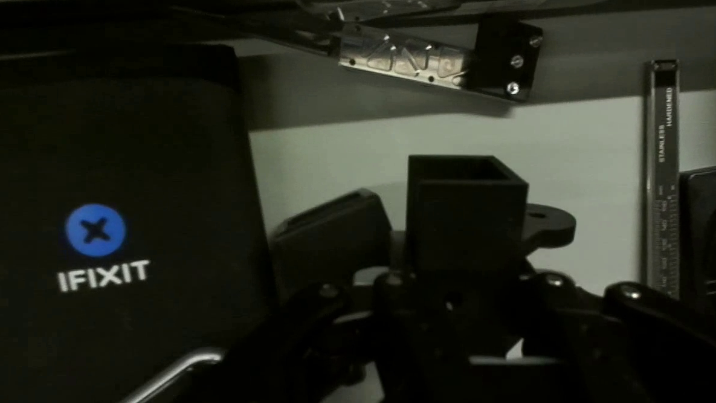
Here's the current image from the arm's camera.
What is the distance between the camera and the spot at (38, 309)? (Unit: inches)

approximately 7.0 inches

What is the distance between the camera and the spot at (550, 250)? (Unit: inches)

approximately 9.2 inches

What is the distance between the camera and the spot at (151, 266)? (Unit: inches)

approximately 7.2 inches

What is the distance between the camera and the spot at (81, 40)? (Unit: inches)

approximately 8.3 inches

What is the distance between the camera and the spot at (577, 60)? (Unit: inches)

approximately 8.9 inches

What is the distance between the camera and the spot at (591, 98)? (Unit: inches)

approximately 9.0 inches

